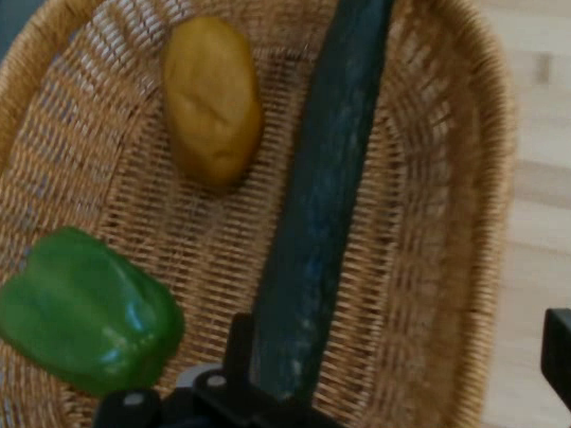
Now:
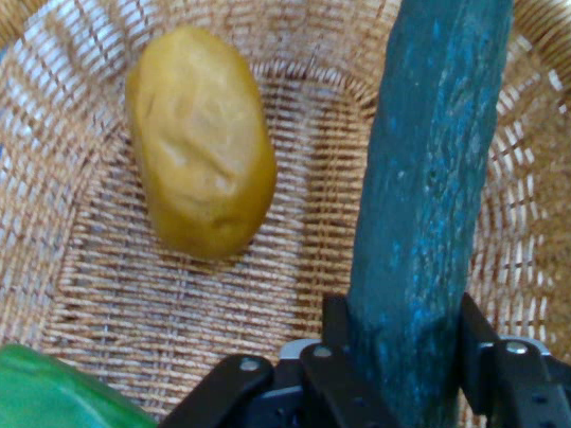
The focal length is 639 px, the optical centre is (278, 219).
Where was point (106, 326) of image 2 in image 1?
[137, 231]
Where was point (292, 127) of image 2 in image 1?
[286, 95]
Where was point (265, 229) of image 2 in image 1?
[258, 168]
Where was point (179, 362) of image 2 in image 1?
[187, 259]
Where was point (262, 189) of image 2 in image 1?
[250, 133]
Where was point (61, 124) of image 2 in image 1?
[116, 85]
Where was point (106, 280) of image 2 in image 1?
[140, 199]
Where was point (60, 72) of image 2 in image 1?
[117, 47]
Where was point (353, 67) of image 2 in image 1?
hidden
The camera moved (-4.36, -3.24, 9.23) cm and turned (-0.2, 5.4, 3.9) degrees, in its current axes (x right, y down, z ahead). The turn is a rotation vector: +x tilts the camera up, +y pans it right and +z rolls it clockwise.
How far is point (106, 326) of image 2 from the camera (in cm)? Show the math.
Same point in image 1: (137, 231)
Lens distortion: small
Corrected for the turn = (137, 231) rotated by (0.2, -5.4, -3.9) degrees = (73, 241)
Disparity in y = 241 − 326 = -85 px
Pixels from centre = 241 − 219 = 22 px
Depth = (focal length × move down − pixels from centre × move ahead) ÷ disparity = (639 × (-3.24) − 22 × 9.23) ÷ (-85) = (-2070.36 − 203.06) ÷ (-85) = -2273.42 ÷ (-85) = 26.7 cm
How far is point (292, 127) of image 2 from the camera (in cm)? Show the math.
Same point in image 1: (286, 95)
Lens distortion: small
Corrected for the turn = (286, 95) rotated by (0.2, -5.4, -3.9) degrees = (217, 94)
Disparity in x = 217 − 292 = -75 px
Pixels from centre = 217 − 278 = -61 px
Depth = (focal length × move right − pixels from centre × move ahead) ÷ disparity = (639 × (-4.36) − (-61) × 9.23) ÷ (-75) = (-2786.04 − (-563.03)) ÷ (-75) = -2223.01 ÷ (-75) = 29.6 cm
